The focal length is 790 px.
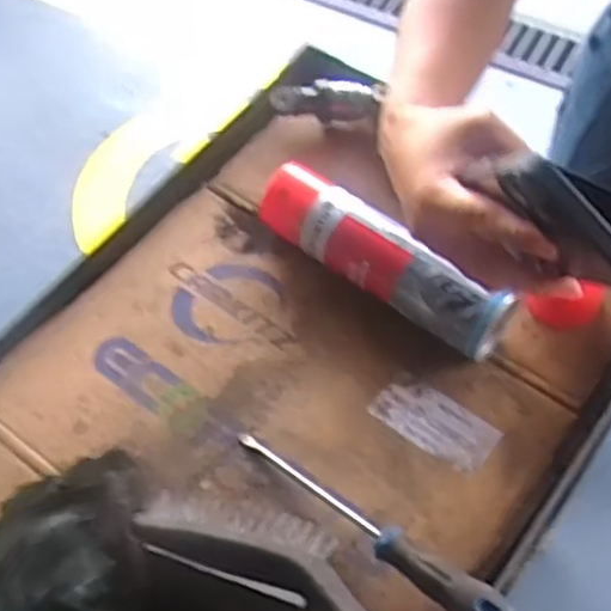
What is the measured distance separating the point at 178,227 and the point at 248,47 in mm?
1430

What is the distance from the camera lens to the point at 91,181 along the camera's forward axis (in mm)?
1898

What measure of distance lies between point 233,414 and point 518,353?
245mm

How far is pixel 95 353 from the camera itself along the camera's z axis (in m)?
0.69

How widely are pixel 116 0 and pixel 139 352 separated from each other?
1.89 meters

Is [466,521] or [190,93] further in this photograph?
[190,93]

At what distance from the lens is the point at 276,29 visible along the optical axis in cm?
211.6

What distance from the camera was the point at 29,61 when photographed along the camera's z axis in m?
2.23

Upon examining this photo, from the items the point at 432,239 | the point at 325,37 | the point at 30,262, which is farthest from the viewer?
the point at 325,37

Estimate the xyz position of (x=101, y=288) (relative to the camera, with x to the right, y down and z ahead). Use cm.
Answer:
(-18.7, -1.5, 73.9)

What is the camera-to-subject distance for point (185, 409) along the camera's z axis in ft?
2.18

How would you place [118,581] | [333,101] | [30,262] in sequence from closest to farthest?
1. [118,581]
2. [333,101]
3. [30,262]

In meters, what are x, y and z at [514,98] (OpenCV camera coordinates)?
(0.544, -0.537, 2.044)

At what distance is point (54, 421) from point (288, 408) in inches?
7.58

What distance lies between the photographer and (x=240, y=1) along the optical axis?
7.336 ft

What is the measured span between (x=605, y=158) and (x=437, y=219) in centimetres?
40.4

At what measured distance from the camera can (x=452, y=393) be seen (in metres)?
0.65

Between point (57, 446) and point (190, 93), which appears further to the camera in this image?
point (190, 93)

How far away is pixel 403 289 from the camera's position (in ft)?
2.13

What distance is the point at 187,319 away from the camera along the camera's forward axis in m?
0.71

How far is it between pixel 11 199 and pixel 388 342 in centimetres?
148.4

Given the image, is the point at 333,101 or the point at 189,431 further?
the point at 333,101

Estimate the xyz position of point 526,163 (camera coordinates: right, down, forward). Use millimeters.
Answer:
(98, -63, 349)
